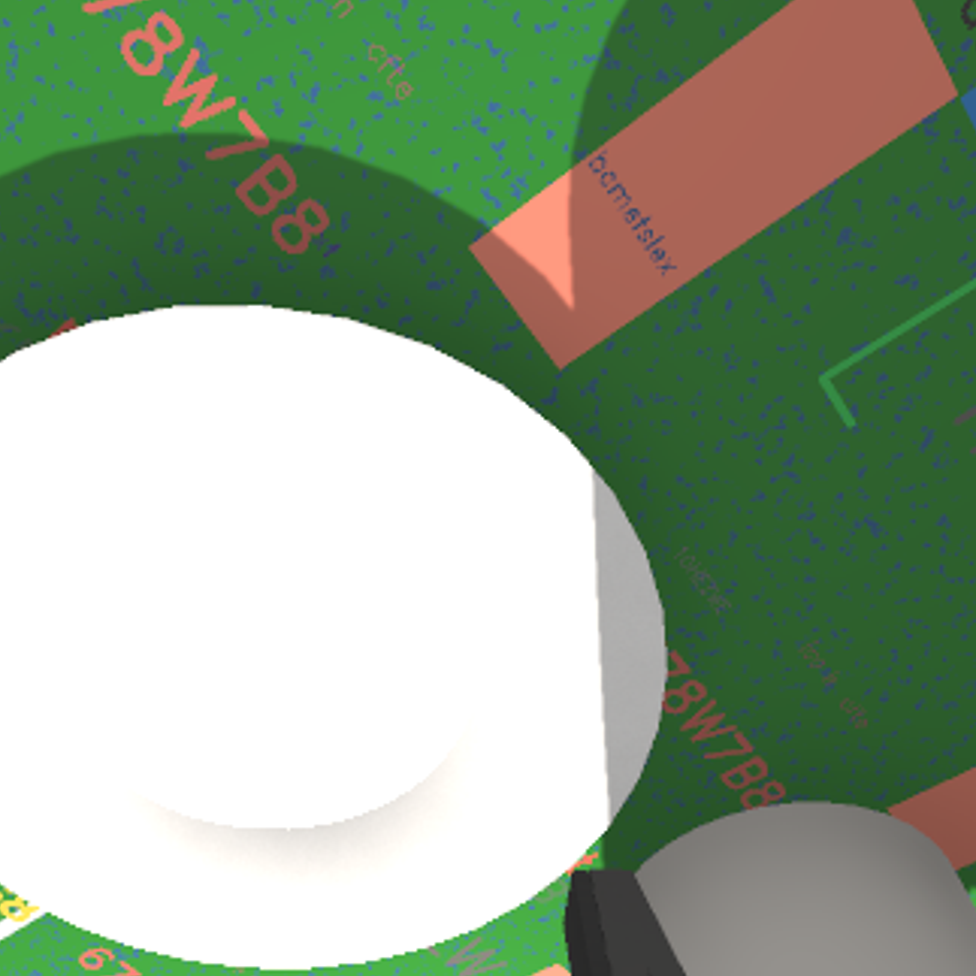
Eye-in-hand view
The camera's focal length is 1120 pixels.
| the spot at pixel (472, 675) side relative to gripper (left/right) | Right. |
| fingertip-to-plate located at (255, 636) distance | 12.4 cm. |
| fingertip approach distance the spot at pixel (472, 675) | 11.2 cm. |
